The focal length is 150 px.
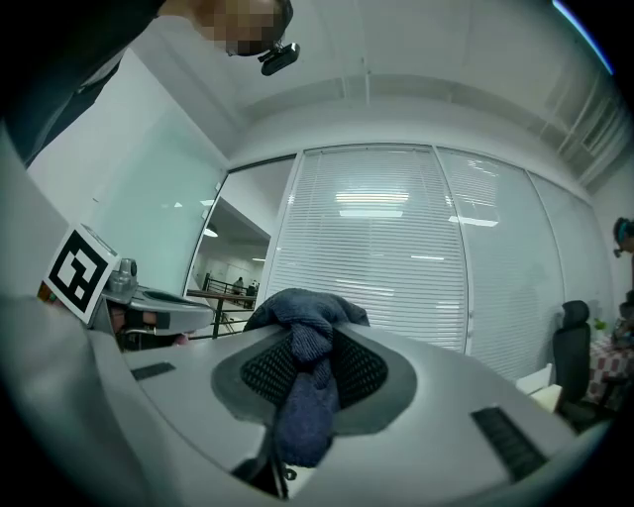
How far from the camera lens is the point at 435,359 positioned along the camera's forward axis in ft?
0.15

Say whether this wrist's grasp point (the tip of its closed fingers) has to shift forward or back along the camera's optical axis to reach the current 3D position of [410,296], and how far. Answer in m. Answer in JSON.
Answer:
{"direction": "forward", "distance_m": 0.517}

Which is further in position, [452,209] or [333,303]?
[452,209]

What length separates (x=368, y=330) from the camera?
87 mm

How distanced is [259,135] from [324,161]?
3.906ft

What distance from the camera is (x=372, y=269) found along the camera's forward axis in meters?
0.72

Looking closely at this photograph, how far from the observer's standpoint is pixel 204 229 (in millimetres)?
1250

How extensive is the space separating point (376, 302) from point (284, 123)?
2110 mm

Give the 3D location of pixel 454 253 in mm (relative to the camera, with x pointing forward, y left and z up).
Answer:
(616, -710, -19)

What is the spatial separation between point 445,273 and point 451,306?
0.532 feet

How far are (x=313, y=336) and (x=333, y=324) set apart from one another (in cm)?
1.6

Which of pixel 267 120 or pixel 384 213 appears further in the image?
pixel 267 120

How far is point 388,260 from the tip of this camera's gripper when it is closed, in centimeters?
71.0

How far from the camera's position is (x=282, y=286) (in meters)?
0.80

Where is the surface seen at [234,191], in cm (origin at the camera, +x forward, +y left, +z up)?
(182.9, 115.3, 80.1)

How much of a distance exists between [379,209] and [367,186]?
0.20 m

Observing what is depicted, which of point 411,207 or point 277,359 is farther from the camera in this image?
point 411,207

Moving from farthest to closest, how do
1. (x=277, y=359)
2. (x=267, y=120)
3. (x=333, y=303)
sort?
1. (x=267, y=120)
2. (x=333, y=303)
3. (x=277, y=359)

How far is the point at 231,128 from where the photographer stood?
159.8cm

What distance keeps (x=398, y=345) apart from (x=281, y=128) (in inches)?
82.47

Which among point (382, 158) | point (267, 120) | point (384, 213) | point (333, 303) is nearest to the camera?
point (333, 303)

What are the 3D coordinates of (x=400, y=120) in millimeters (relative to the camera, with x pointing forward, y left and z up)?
(1037, -786, 1227)

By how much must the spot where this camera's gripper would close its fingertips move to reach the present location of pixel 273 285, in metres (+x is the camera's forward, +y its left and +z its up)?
(0.708, 0.242, -0.153)

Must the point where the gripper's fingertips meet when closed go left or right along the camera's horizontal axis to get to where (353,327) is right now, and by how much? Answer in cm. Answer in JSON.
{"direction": "right", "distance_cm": 3.1}

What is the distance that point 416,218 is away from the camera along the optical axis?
0.74m

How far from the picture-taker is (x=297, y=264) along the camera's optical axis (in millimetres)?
833

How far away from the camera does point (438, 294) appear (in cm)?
58.3
